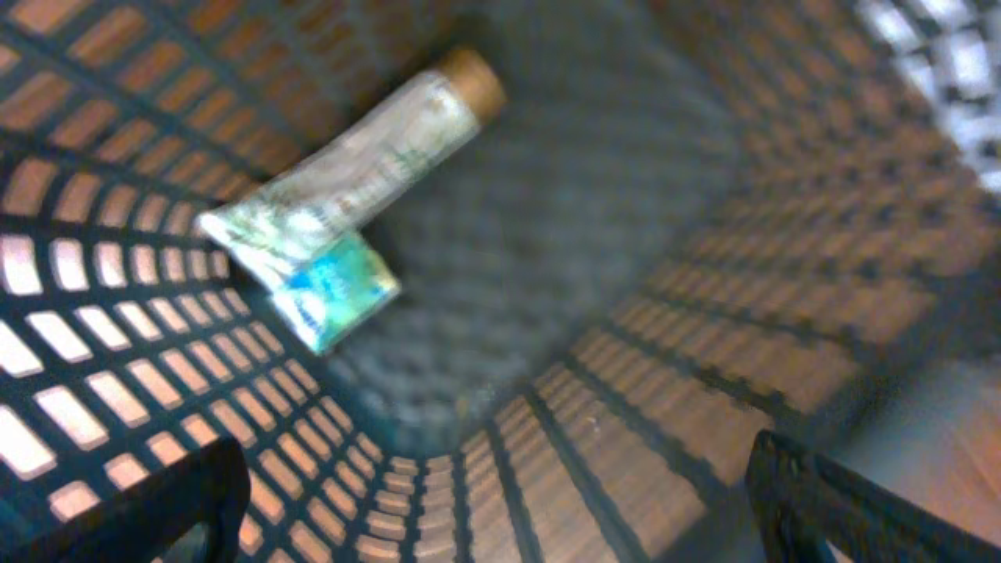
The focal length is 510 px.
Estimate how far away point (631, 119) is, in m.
0.374
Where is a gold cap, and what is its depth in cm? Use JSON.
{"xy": [463, 68], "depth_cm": 33.1}
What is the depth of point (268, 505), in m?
0.235
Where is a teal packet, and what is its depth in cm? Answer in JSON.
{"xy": [346, 286], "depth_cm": 33.9}
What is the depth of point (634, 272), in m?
0.375
